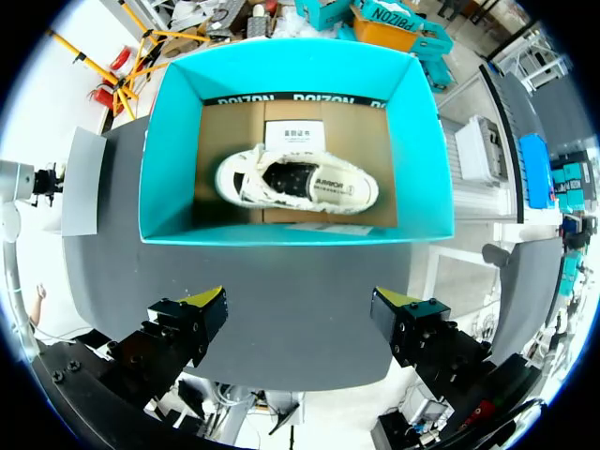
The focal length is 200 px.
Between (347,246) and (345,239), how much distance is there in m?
0.161

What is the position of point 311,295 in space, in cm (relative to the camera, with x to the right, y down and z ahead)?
(1.9, 13.6, 35.2)

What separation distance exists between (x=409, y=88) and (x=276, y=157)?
0.256 m

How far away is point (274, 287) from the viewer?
351 millimetres

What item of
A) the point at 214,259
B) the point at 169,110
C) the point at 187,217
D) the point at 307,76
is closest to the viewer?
the point at 169,110

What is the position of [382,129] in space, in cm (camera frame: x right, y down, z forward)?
(16.1, -18.6, 34.3)

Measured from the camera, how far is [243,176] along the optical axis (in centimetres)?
28.0

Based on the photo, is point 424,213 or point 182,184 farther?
point 182,184

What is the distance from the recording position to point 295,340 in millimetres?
353

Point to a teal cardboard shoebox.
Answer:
[282, 235]

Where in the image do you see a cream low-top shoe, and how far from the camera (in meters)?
[295,181], 0.273 meters

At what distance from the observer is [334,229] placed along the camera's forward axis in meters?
0.276

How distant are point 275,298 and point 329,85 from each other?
1.327 ft

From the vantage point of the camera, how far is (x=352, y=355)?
0.357m

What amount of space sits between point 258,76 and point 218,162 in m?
0.176

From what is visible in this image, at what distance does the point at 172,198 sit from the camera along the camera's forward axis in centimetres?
26.7

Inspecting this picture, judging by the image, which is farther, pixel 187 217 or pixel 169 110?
pixel 187 217

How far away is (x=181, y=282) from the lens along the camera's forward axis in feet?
1.140

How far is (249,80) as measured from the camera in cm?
27.4
